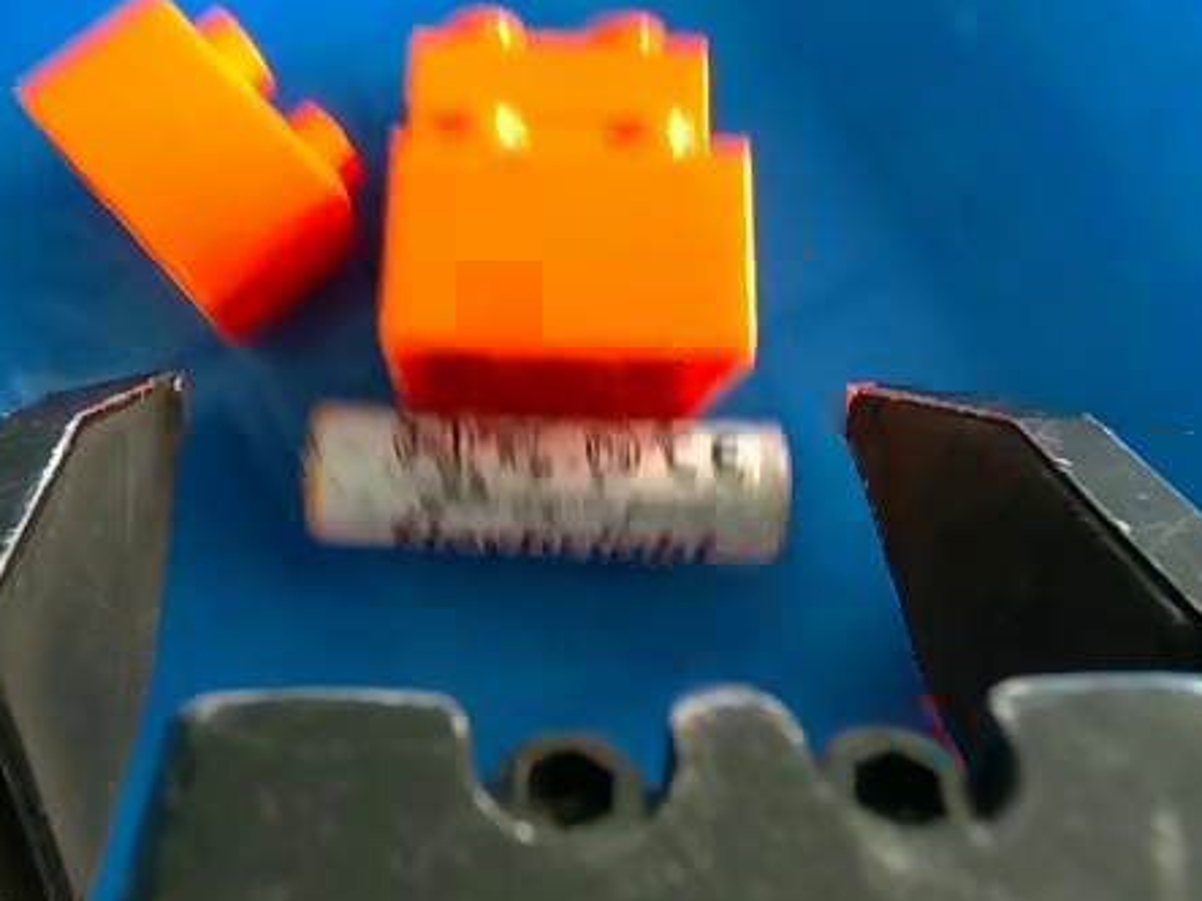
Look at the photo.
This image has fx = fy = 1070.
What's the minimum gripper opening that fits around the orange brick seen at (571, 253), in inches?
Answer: 1.3 inches, roughly.
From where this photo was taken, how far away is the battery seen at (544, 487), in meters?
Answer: The camera is 0.108 meters from the battery seen at (544, 487).
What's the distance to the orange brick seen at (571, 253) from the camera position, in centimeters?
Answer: I'd estimate 9.8 centimeters.
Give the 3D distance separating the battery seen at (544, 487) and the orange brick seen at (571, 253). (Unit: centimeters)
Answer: The distance is about 2.5 centimeters.
